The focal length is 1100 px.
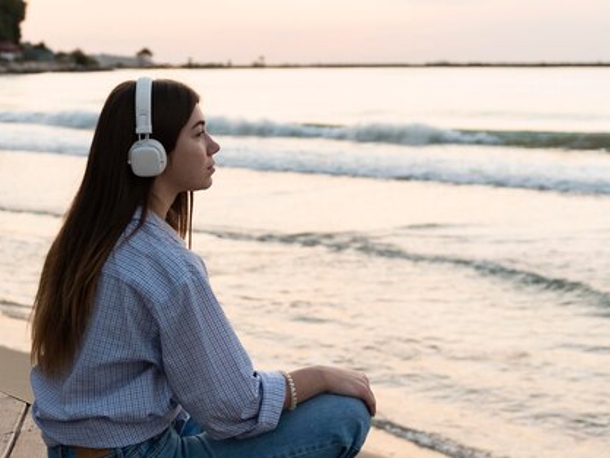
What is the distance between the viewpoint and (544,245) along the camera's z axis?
10045 millimetres

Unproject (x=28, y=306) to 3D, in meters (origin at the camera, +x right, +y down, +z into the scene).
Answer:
(-1.86, 0.52, 7.44)

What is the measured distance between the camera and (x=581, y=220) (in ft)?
39.5

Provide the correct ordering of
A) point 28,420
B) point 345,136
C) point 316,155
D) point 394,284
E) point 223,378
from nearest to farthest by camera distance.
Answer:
point 223,378, point 28,420, point 394,284, point 316,155, point 345,136

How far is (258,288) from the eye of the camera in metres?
8.06

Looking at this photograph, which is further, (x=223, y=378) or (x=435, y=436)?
(x=435, y=436)

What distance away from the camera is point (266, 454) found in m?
2.43

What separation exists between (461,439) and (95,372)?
2654 mm

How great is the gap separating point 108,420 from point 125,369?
0.12 metres

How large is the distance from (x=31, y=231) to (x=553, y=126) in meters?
23.4

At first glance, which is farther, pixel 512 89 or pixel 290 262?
pixel 512 89

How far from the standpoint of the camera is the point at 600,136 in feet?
74.0

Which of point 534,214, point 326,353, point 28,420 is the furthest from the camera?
point 534,214

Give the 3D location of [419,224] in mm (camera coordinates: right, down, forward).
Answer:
(1213, -47, 11631)

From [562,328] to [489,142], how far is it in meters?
17.3

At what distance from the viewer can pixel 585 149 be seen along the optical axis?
22.0 metres

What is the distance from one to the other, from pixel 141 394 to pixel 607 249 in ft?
26.4

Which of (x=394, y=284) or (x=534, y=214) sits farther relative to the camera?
(x=534, y=214)

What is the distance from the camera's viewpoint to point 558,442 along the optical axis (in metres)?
4.71

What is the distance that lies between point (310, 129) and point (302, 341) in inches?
819

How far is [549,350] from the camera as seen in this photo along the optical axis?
20.5ft

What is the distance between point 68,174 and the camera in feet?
60.5

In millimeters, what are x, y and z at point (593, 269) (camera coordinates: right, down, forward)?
(2293, 326, 8675)
